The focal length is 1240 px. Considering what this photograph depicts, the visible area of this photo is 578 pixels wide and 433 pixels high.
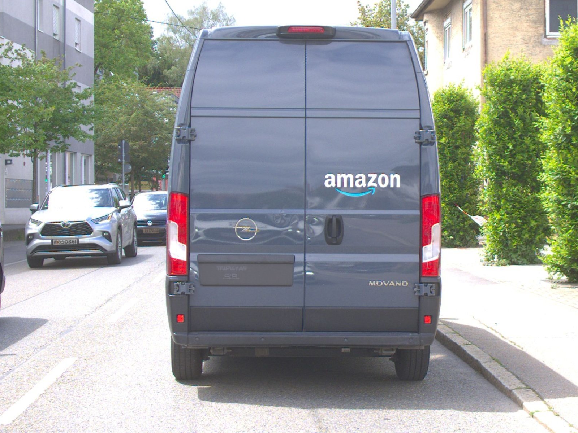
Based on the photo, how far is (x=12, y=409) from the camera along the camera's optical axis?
8.61 meters

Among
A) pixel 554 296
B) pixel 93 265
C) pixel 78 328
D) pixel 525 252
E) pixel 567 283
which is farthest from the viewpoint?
pixel 93 265

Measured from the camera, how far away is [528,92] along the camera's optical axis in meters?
21.7

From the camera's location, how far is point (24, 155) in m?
39.1

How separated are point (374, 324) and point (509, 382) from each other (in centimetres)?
143

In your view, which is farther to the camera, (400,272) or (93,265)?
(93,265)

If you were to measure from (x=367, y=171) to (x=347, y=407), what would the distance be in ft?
5.57

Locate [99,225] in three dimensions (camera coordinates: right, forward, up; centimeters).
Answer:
(-390, 2540, -18)

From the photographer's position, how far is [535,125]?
2183 cm

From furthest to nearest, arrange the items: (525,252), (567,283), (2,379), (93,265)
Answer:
(93,265), (525,252), (567,283), (2,379)

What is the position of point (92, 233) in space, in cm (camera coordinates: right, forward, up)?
(-406, 2555, -35)

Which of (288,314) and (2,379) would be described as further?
(2,379)

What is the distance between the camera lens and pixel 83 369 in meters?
10.5

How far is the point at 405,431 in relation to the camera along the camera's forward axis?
810 cm

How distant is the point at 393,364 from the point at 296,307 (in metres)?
0.83

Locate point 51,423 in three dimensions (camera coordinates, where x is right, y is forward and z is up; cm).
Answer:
(-156, 814, -135)

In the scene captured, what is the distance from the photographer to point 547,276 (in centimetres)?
1949

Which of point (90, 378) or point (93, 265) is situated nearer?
point (90, 378)

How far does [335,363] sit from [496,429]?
1741mm

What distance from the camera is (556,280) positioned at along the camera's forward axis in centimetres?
1855

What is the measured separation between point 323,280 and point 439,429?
1.34 meters

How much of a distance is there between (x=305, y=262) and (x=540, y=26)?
94.4 ft

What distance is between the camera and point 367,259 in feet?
28.6
